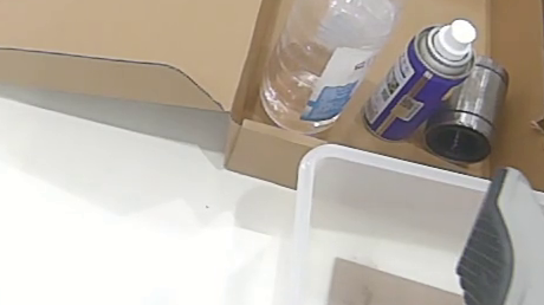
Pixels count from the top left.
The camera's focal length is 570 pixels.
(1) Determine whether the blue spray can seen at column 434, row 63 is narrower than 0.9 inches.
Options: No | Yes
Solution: No
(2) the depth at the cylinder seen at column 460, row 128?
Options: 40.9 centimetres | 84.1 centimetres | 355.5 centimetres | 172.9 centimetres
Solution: 40.9 centimetres
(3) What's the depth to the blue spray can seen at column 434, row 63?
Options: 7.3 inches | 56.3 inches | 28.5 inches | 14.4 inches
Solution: 14.4 inches
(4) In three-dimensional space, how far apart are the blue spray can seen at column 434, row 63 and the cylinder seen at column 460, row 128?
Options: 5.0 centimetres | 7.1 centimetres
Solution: 7.1 centimetres
